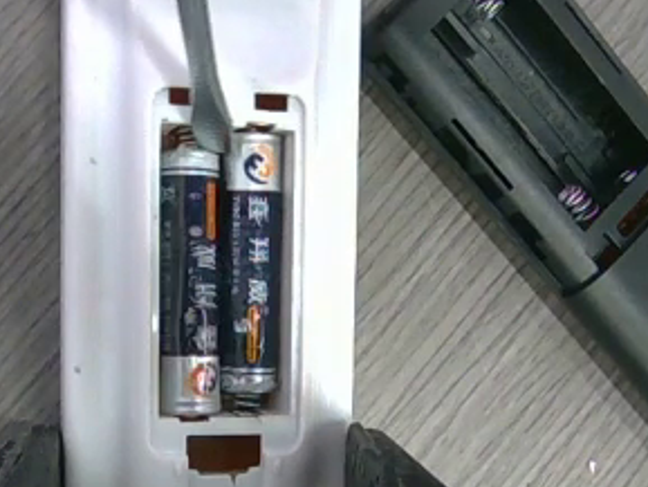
the point at [310, 84] camera depth: 14.6 cm
Distance (the point at [411, 310], the point at [310, 84]): 4.9 cm
the point at [160, 454] distance to camera: 13.6 cm
the point at [411, 310] camera distance: 17.0 cm
greater camera distance (the point at [474, 236], the point at [122, 310]): the point at [474, 236]
the point at [160, 454] / the point at [160, 342] distance: 1.8 cm
camera depth of the point at [391, 93]: 16.5 cm
camera-to-point at [160, 342] distance: 13.9 cm
